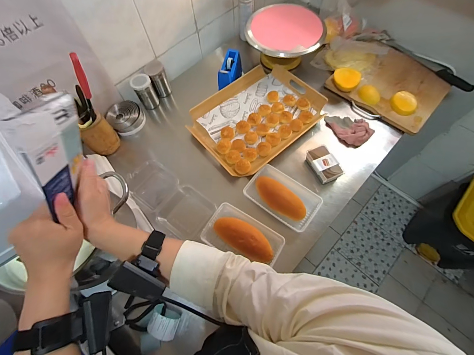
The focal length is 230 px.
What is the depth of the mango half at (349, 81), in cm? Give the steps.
Edges: (333, 78), (361, 78)
Real size ≈ 10.2 cm
Size in pixels = 361 - 333 = 28 px
Depth = focal length × real size / size in pixels = 230 × 10.2 / 28 = 83.8 cm
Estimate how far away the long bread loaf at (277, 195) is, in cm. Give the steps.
Edges: (255, 180), (305, 217)
Real size ≈ 17.7 cm
Size in pixels = √((305 - 255)² + (217 - 180)²) = 62 px
Depth = focal length × real size / size in pixels = 230 × 17.7 / 62 = 65.7 cm
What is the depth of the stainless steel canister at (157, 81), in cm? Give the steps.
Edges: (149, 62), (169, 95)
Real size ≈ 14.7 cm
Size in pixels = √((169 - 149)² + (95 - 62)²) = 39 px
Depth = focal length × real size / size in pixels = 230 × 14.7 / 39 = 86.7 cm
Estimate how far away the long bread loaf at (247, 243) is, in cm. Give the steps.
Edges: (216, 219), (273, 258)
Real size ≈ 18.4 cm
Size in pixels = √((273 - 216)² + (258 - 219)²) = 69 px
Depth = focal length × real size / size in pixels = 230 × 18.4 / 69 = 61.3 cm
